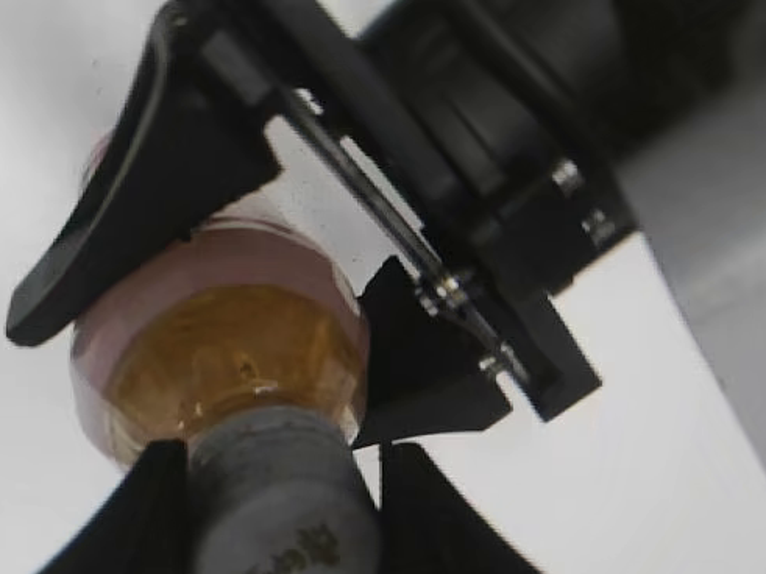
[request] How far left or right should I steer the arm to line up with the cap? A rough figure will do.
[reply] Left 1 mm.
